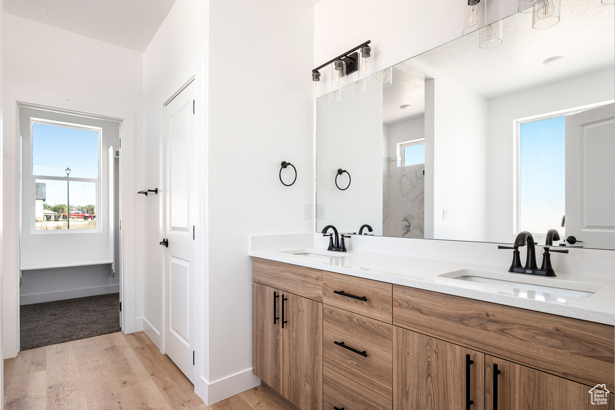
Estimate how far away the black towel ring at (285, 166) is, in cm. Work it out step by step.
Endpoints: (287, 162), (287, 186)
Actual size ≈ 16.8 cm
Size in the image = 186 - 162 = 24 px
Focal length ≈ 330 px
Distance from the camera = focal length · actual size / size in the image = 330 · 16.8 / 24 = 231.0 cm
